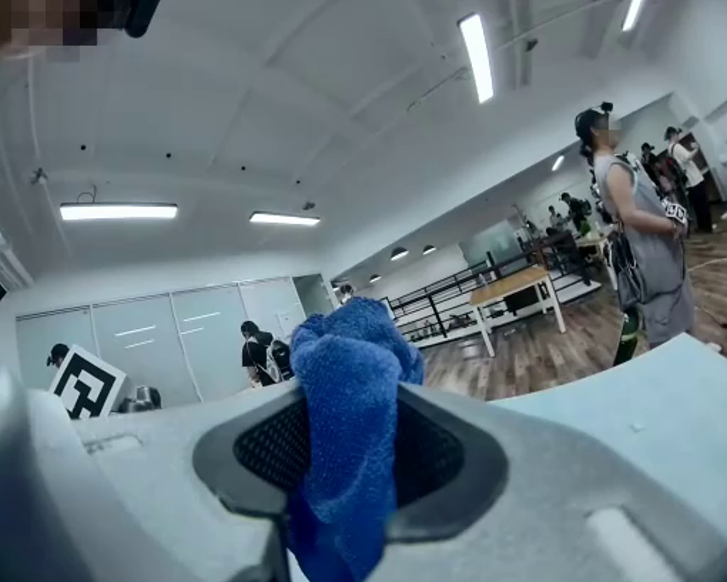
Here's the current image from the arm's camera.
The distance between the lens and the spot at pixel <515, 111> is 2.35 meters.
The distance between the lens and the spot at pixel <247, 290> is 3.26 meters.
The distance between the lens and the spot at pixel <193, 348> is 2.34 meters.
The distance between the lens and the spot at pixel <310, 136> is 2.50 meters.
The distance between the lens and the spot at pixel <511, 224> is 5.52 meters.
